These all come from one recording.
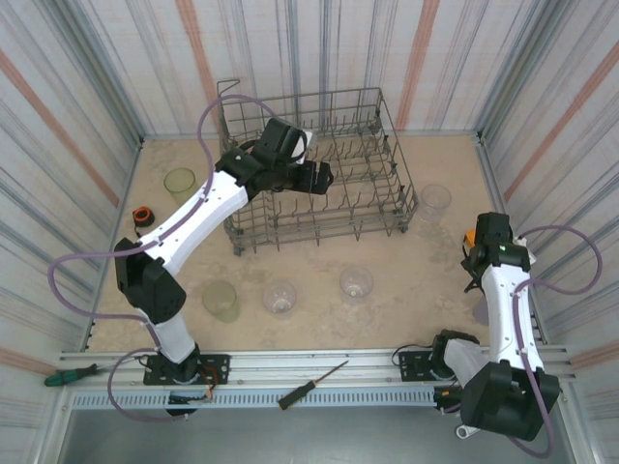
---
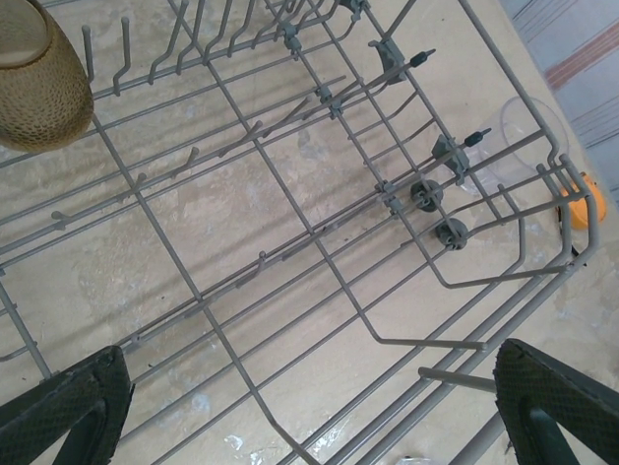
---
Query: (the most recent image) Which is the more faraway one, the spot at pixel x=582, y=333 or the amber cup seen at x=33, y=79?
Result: The spot at pixel x=582, y=333.
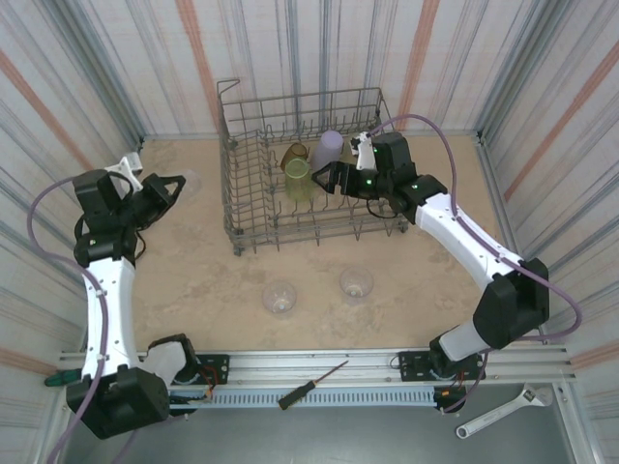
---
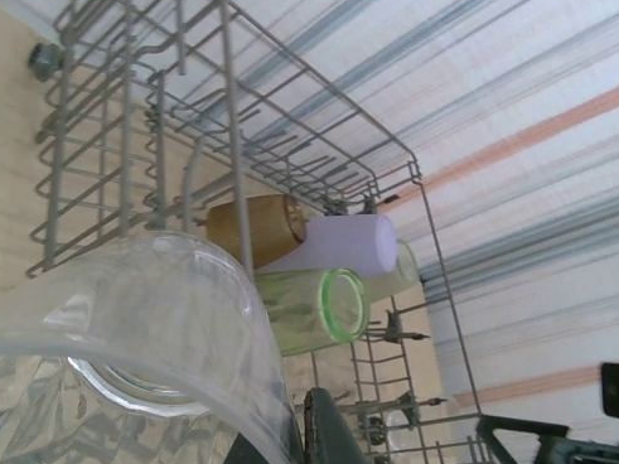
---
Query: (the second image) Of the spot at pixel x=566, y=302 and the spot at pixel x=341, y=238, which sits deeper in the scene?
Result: The spot at pixel x=566, y=302.
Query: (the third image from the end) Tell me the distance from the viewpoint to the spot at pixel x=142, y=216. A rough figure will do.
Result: Around 33 cm.
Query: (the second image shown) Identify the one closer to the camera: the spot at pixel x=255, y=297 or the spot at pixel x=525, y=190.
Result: The spot at pixel x=255, y=297.
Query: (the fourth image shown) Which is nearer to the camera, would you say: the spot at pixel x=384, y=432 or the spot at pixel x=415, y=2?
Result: The spot at pixel x=415, y=2.
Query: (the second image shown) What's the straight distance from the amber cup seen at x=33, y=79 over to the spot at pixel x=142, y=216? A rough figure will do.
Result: Around 15 cm.
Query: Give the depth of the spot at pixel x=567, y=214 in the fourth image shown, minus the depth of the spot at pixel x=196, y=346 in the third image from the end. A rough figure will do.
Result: 60 cm.
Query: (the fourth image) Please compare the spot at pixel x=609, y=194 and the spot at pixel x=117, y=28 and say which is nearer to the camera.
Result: The spot at pixel x=117, y=28.
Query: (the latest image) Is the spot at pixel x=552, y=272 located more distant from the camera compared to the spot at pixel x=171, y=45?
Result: Yep.
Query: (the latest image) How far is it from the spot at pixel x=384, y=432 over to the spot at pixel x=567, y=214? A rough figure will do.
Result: Around 56 cm.
